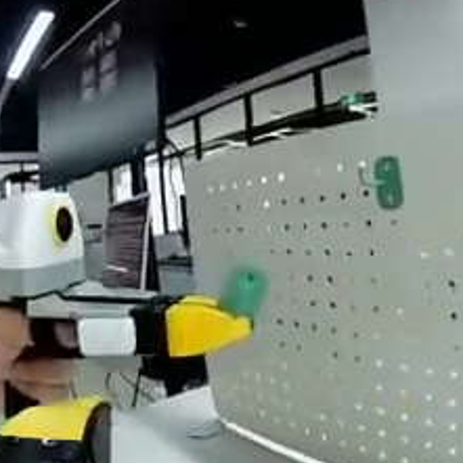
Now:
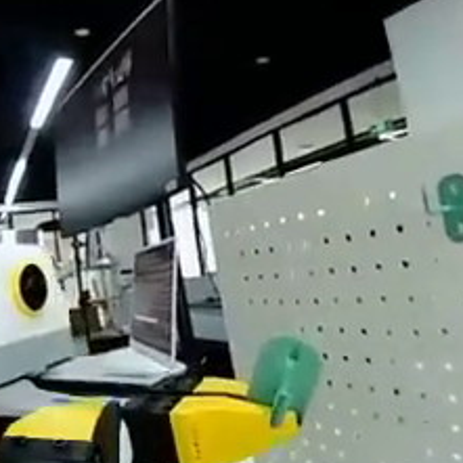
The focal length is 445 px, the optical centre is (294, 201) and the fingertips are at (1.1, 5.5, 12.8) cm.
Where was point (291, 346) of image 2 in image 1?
[248, 272]
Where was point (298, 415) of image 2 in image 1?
[251, 321]
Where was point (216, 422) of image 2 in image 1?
[195, 322]
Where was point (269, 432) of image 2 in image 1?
[231, 328]
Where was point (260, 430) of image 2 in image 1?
[225, 327]
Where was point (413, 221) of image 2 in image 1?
[354, 190]
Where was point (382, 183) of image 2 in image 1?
[333, 157]
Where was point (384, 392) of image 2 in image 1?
[325, 332]
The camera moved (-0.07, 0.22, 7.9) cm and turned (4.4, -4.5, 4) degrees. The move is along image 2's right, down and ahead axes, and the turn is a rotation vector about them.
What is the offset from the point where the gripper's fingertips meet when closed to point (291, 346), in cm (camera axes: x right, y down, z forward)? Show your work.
Same point in image 1: (248, 272)
Lens distortion: too large to triangulate
Depth: about 17.2 cm
Right of the camera: about -0.1 cm
Down from the camera: about 5.8 cm
From the fingertips = (right, down, depth) - fingertips = (-0.1, 5.8, 17.2) - (1.1, 5.5, 12.8) = (-1.2, 0.3, 4.4) cm
If I closed now, would that point be between the fingertips? no
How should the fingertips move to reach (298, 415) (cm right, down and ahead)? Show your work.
Same point in image 1: (251, 321)
Lens distortion: too large to triangulate
Depth: about 16.5 cm
Right of the camera: about 0.2 cm
Down from the camera: about 8.7 cm
From the fingertips = (right, down, depth) - fingertips = (0.2, 8.7, 16.5) - (1.1, 5.5, 12.8) = (-0.9, 3.2, 3.7) cm
If I closed now, would that point be between the fingertips? no
